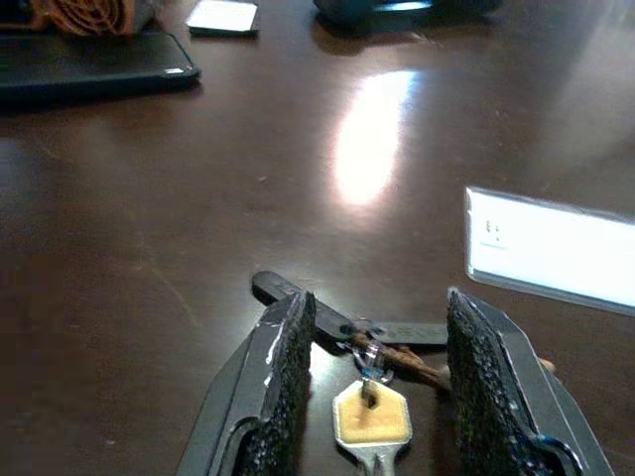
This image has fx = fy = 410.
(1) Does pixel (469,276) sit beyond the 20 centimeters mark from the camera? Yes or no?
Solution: no
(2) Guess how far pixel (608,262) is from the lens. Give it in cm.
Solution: 17.5 centimeters, roughly.
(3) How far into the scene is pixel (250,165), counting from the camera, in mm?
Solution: Around 215 millimeters.
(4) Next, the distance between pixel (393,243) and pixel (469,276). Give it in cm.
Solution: Looks like 3.4 centimeters.
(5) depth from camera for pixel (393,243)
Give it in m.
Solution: Around 0.176 meters.
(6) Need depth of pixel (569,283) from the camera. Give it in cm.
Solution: Looks like 16.5 centimeters.
